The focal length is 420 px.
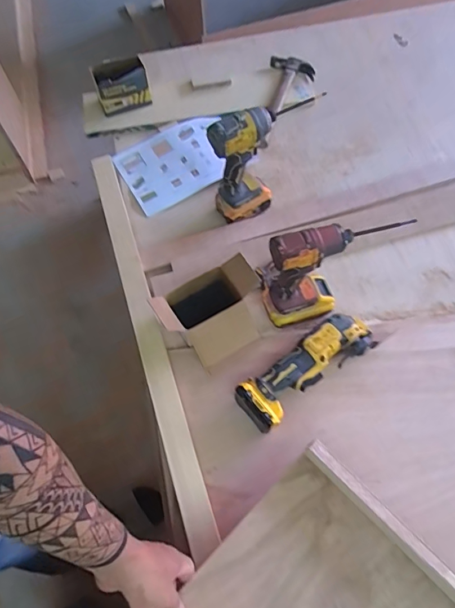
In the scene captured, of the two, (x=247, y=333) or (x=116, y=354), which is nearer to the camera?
(x=247, y=333)

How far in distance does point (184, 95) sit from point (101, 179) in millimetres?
389

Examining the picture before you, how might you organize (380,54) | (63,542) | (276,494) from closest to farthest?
(63,542), (276,494), (380,54)

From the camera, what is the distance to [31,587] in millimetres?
1017

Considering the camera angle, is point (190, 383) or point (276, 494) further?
point (190, 383)

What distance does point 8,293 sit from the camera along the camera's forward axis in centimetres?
152.6

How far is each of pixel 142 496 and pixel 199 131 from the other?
95.8cm

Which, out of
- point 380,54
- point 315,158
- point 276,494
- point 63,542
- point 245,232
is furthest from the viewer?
point 380,54

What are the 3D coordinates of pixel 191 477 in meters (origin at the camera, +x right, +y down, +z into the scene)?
(-0.061, 0.291, 0.704)

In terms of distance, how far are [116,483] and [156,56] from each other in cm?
122.3

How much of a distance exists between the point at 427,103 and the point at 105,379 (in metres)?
1.169

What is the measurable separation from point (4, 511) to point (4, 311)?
1288 mm

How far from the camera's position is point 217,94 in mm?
1152

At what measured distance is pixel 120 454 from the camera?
3.802 feet

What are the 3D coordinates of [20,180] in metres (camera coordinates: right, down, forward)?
(-0.815, -0.484, 1.655)

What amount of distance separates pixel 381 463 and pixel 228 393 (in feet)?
0.917

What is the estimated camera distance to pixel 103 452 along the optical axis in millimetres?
1159

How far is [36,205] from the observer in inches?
66.61

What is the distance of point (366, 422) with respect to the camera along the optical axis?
727mm

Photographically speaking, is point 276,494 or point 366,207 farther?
point 366,207

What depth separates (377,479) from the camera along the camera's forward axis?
0.688m

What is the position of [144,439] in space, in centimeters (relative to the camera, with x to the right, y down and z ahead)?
(-23.3, 37.8, 117.5)

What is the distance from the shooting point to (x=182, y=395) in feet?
2.453
